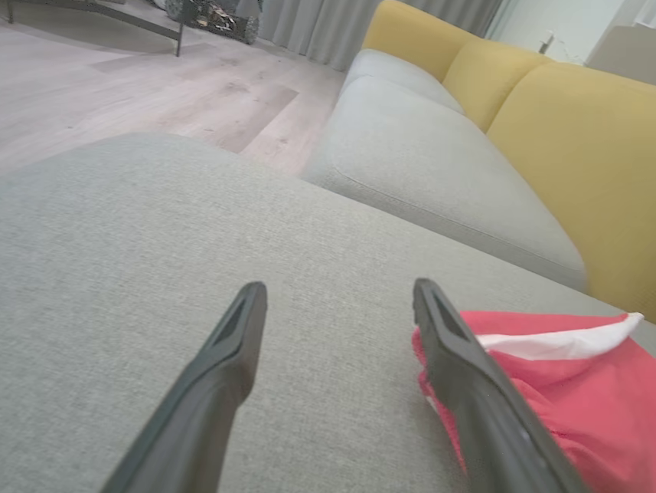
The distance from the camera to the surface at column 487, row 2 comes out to 123 inches.
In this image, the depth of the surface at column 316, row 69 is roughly 123 inches.
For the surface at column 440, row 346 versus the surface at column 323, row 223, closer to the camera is the surface at column 440, row 346.
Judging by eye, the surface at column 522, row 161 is 46 inches from the camera.
